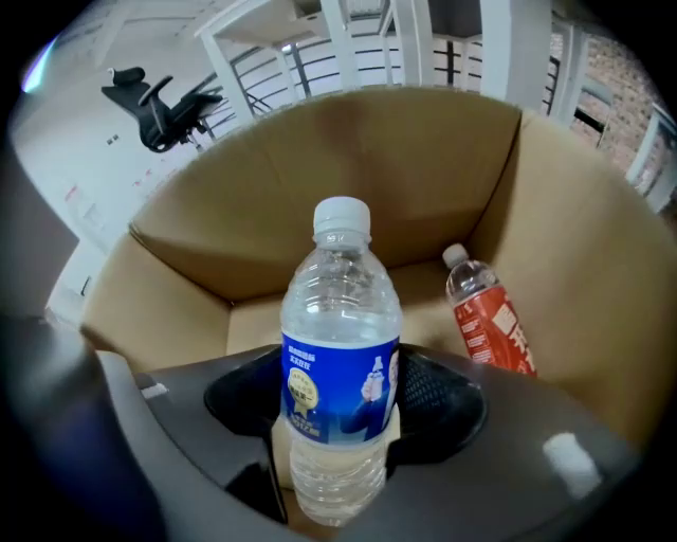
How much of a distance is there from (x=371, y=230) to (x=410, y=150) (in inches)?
3.11

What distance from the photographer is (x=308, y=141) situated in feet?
0.28

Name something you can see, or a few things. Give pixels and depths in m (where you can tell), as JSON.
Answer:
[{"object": "red-label bottle", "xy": [492, 323]}, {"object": "box", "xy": [423, 159], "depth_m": 0.097}, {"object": "water bottle", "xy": [341, 360]}]

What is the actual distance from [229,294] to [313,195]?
0.22 meters

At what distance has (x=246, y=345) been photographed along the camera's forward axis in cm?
21.0

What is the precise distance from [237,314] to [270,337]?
0.09 m

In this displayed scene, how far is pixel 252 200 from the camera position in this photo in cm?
11.2

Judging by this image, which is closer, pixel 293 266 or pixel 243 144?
pixel 243 144

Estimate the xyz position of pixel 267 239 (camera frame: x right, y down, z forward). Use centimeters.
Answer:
(-7.4, -2.7, 14.8)

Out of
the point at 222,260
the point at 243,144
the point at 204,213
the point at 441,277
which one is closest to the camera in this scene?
the point at 243,144

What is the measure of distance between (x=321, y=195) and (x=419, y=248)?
13.6cm

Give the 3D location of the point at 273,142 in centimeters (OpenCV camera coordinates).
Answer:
(-4.3, -7.9, 8.1)

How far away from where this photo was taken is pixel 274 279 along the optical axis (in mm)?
208

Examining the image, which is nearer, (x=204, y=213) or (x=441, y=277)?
(x=204, y=213)

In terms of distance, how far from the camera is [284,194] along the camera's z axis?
0.11m

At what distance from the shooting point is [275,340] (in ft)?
0.67

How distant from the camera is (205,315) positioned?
0.637ft

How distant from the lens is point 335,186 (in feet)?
0.37
